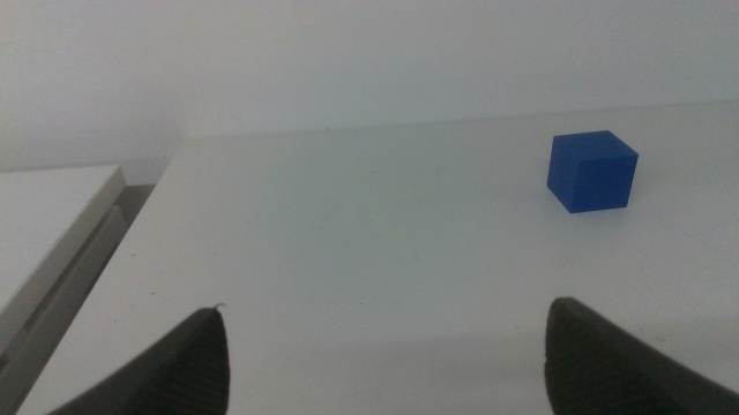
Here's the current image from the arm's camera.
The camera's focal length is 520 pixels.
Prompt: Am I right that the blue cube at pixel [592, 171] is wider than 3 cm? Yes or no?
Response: yes

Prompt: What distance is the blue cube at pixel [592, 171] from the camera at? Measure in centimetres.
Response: 41.6

